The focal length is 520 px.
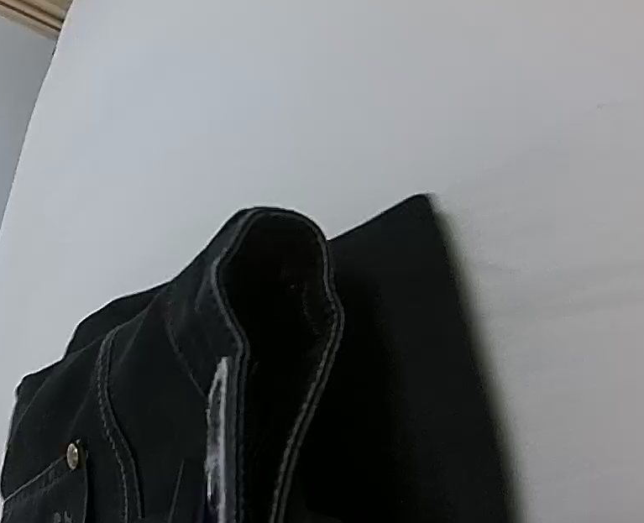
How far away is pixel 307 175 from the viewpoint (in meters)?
0.233

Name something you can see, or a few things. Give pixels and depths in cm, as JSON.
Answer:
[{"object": "pants", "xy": [367, 394], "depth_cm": 16.0}]

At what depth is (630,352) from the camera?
0.120 m

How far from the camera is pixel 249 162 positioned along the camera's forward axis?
0.267 metres

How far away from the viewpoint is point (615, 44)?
15.6cm

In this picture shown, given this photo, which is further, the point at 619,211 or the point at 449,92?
the point at 449,92

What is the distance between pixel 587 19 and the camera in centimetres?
16.8

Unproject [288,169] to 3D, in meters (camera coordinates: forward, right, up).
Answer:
(0.244, -0.015, 0.044)

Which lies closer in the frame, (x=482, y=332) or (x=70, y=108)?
(x=482, y=332)

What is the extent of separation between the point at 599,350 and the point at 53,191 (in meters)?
0.497

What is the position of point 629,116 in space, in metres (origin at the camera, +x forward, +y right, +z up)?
(0.145, 0.103, 0.050)

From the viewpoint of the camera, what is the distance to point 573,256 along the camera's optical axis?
5.57 inches

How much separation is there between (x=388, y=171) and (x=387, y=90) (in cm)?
4.5

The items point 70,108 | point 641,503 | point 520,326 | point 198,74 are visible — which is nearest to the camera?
point 641,503

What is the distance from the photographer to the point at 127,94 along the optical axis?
0.435 m

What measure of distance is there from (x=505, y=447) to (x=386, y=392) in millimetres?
42

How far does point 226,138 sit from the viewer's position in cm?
29.1

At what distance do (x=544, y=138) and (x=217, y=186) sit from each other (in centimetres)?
17.6
